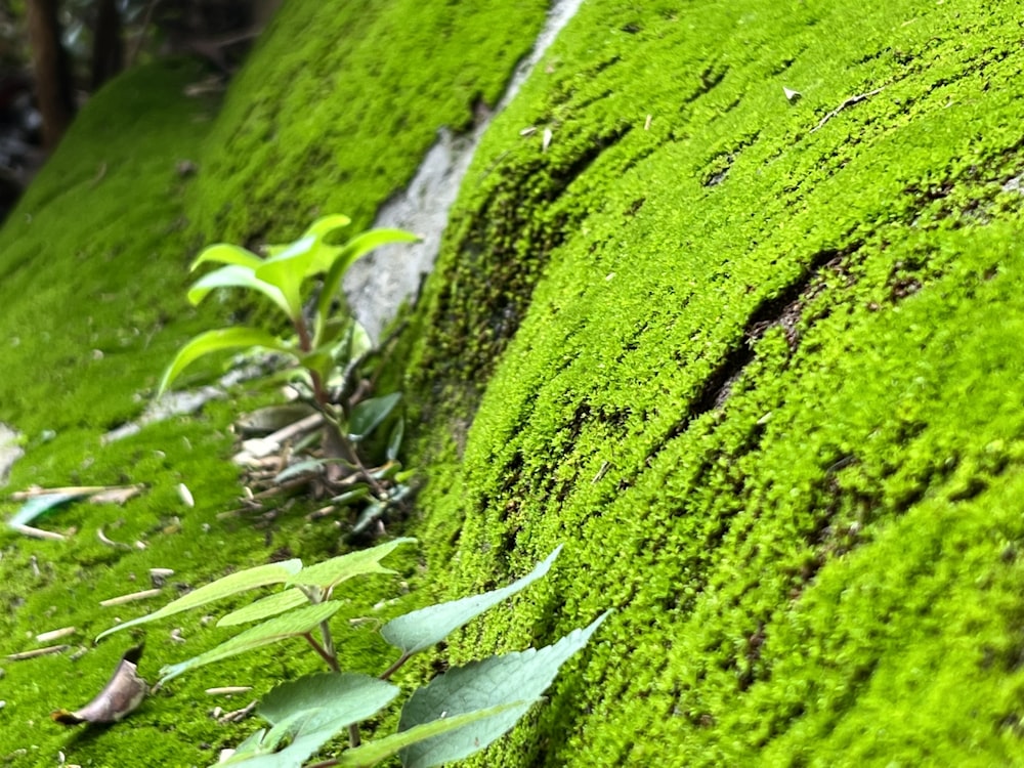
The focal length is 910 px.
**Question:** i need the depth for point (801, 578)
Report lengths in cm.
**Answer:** Approximately 15.4 centimetres.

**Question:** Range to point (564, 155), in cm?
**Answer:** The depth is 29.2 centimetres.

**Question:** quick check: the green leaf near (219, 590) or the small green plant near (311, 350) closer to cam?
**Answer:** The green leaf is in front.

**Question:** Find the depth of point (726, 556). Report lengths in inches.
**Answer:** Maybe 6.5 inches.

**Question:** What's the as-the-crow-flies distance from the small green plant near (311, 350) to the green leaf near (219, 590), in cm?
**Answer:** Roughly 14.6 centimetres.

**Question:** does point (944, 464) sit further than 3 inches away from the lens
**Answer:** yes

